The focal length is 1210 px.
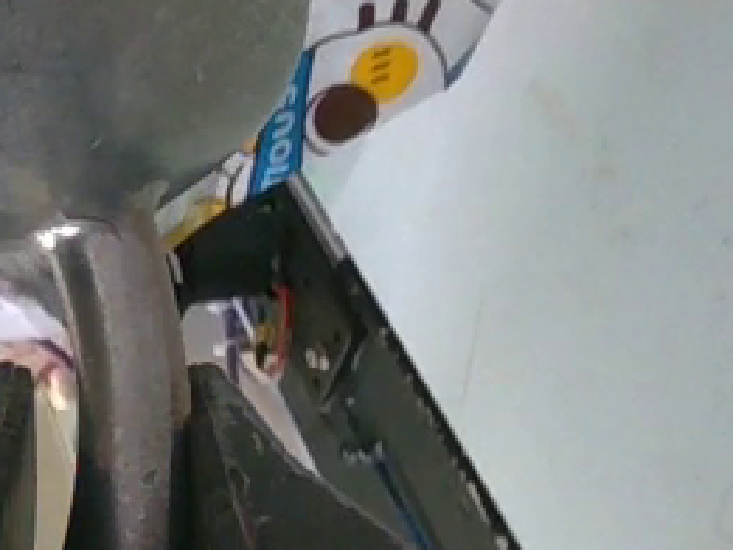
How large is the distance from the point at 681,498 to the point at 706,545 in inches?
0.72

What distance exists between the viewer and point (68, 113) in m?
0.112

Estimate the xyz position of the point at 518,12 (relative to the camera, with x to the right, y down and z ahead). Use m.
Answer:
(0.059, -0.108, 0.514)

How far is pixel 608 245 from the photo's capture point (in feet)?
1.600

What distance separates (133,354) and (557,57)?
407 mm

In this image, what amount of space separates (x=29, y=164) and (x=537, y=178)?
0.419m

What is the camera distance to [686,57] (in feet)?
1.454

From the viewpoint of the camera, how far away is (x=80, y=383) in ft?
0.374

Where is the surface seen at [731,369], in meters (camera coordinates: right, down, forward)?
(0.120, 0.031, 0.445)

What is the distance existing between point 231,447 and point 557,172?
0.413 m

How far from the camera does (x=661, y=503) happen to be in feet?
1.586

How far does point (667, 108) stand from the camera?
1.485 feet

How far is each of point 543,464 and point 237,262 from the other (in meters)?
0.234

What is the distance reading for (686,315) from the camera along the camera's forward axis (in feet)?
1.508

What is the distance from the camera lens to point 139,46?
0.112m

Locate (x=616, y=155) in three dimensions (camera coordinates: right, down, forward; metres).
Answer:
(0.090, -0.045, 0.478)

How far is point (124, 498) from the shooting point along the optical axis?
0.104 m

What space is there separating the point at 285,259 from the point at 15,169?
23.37 inches
